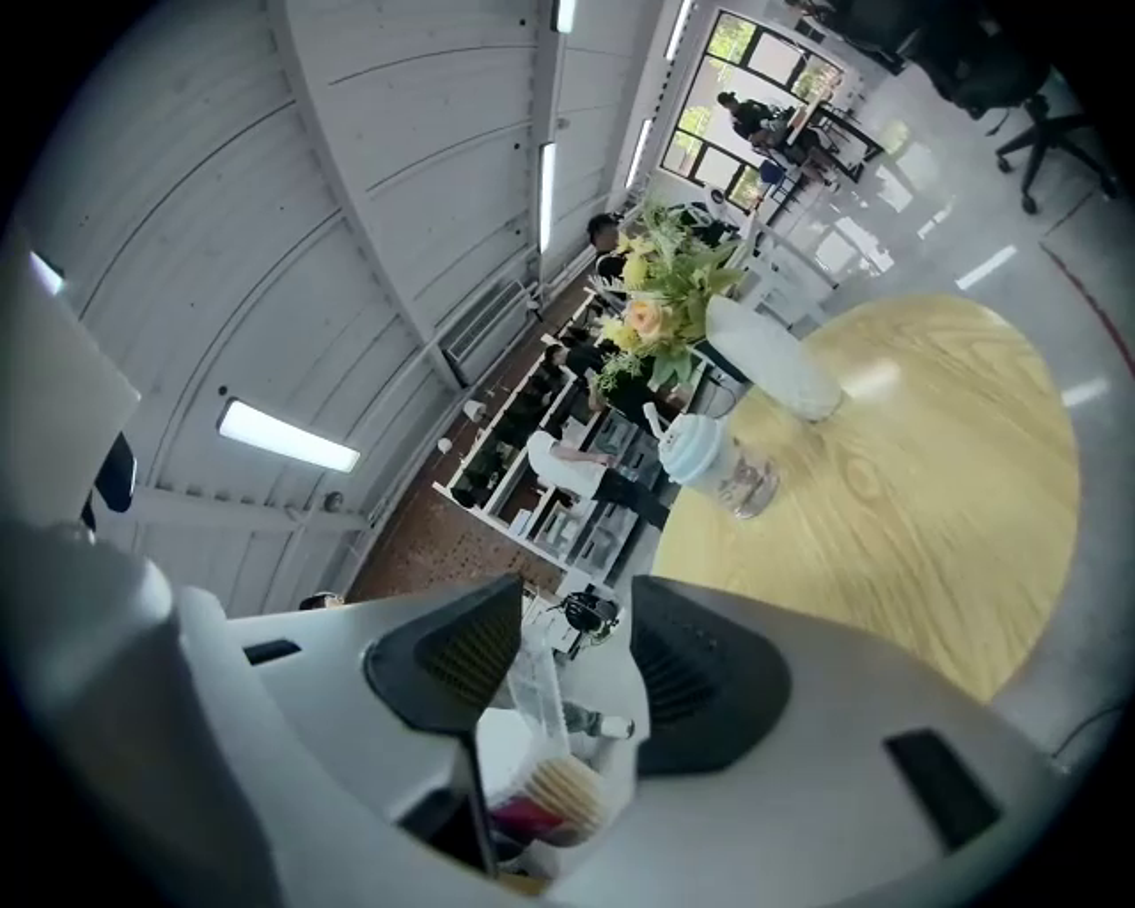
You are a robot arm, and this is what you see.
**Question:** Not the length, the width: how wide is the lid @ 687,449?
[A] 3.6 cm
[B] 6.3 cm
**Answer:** [B]

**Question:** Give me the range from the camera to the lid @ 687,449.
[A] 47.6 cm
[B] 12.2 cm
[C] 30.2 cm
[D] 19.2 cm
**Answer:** [C]

